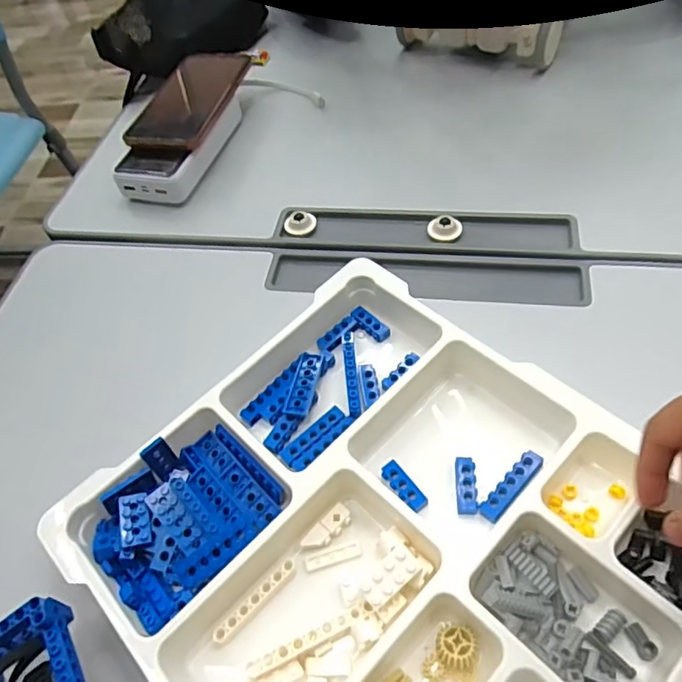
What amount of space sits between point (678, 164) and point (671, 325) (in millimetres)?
192

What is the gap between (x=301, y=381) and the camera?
37.4cm

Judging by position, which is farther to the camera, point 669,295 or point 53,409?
point 53,409

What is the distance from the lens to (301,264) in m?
0.467

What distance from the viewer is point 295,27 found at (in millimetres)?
698

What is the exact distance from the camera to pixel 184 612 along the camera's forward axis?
0.941 ft

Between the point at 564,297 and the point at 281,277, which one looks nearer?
the point at 564,297

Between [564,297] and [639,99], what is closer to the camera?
[564,297]

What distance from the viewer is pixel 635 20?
606 millimetres

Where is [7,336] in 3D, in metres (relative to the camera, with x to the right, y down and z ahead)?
(-0.276, -0.004, 0.465)

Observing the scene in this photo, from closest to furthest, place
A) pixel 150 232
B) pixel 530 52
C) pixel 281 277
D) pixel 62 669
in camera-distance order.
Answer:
pixel 62 669 → pixel 281 277 → pixel 150 232 → pixel 530 52

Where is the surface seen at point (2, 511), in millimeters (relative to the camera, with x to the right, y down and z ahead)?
(-297, 150, 492)

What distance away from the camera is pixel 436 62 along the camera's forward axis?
61.3cm

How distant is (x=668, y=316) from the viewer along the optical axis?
38.0 centimetres

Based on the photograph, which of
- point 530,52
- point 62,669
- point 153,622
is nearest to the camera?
point 62,669

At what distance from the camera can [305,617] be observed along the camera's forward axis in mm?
311

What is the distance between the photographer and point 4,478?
0.492 meters

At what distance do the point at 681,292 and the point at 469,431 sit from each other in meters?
0.183

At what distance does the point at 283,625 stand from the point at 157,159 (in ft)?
1.320

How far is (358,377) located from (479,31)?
1.377 ft

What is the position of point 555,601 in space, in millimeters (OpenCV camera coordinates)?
(108, 130, 281)

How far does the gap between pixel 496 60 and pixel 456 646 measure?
0.558 meters

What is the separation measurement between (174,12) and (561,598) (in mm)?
710
